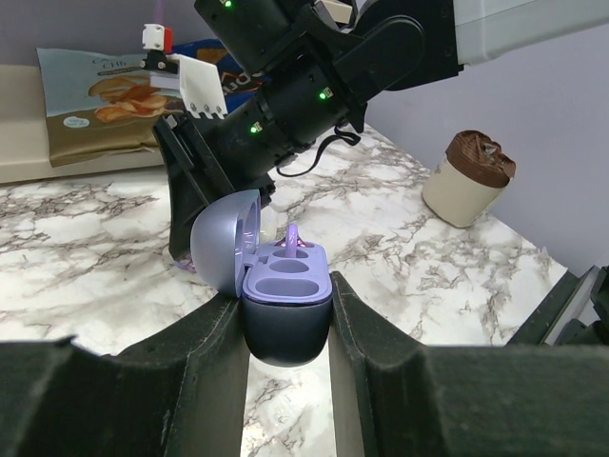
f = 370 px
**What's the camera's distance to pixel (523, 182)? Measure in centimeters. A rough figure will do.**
70

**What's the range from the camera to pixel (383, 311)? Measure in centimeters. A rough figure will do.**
42

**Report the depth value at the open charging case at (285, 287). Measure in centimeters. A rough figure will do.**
11

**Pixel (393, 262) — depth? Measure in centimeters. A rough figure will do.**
50

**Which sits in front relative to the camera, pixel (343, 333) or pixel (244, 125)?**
pixel (343, 333)

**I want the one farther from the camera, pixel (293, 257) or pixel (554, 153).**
pixel (554, 153)

